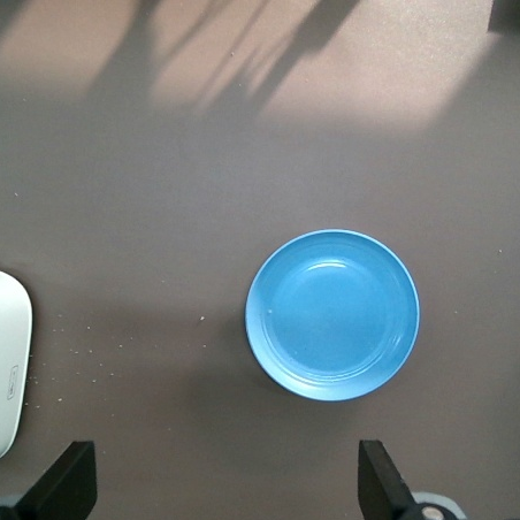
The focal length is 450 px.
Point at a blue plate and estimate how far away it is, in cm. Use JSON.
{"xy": [334, 304], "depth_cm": 52.4}
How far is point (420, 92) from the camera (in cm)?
51.1
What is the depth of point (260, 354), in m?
0.513
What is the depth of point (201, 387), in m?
0.537
